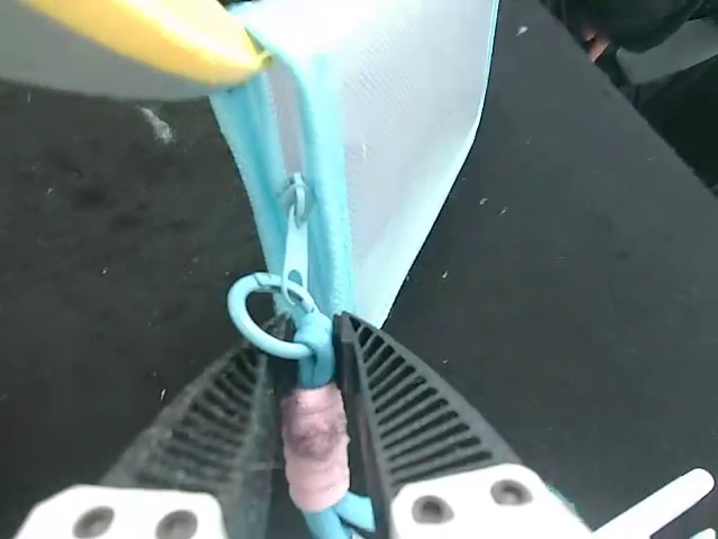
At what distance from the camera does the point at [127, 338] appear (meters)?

Maybe 0.182 meters.

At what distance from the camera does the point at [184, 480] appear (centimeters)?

It's about 8.5 centimeters away.

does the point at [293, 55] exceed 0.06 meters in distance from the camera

yes

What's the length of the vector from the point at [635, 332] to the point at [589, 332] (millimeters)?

Best guess: 31 millimeters.

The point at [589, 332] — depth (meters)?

It's about 0.260 meters away.

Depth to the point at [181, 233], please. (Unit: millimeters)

Looks like 205 millimeters.

